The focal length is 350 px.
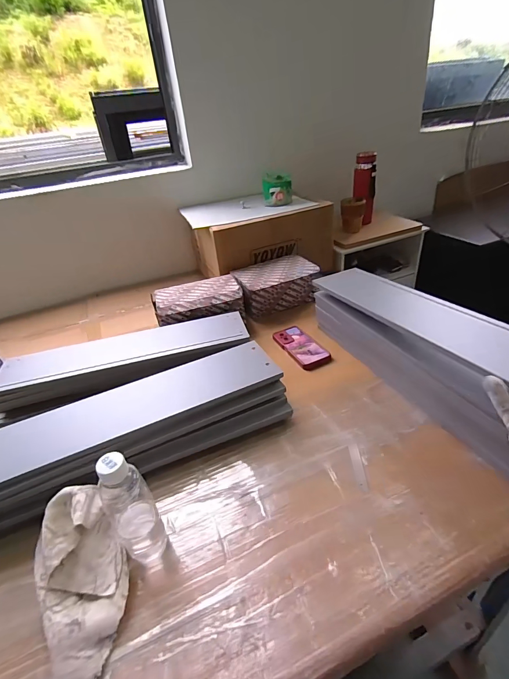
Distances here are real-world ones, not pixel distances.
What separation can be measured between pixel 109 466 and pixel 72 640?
211mm

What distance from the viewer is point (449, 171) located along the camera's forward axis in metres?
1.69

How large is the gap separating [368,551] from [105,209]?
134.8 centimetres

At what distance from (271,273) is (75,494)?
0.76m

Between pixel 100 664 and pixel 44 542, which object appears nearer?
pixel 100 664

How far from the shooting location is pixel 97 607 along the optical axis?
437 mm

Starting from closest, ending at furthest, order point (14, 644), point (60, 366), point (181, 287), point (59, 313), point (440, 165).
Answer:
point (14, 644) → point (60, 366) → point (181, 287) → point (59, 313) → point (440, 165)

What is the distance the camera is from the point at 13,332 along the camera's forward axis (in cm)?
107.0

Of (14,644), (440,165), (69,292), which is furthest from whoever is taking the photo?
(440,165)

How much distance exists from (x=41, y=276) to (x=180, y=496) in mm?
1111

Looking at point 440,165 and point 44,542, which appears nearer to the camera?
point 44,542

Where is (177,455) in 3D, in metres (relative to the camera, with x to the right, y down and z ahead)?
(-0.137, 0.206, 0.619)

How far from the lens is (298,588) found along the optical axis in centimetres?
44.5

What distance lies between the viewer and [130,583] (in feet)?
1.51

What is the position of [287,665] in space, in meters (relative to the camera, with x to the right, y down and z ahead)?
(0.037, 0.366, 0.389)

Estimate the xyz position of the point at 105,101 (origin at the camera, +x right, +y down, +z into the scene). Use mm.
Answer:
(-590, -943, 1372)

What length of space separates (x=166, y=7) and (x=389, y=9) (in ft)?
2.76

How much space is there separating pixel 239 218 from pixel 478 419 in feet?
2.86

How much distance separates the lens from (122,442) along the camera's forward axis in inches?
22.08

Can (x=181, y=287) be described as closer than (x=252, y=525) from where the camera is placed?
No

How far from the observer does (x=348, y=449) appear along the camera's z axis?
1.994ft

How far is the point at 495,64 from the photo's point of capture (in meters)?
1.62

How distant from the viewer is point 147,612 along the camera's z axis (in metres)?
0.44
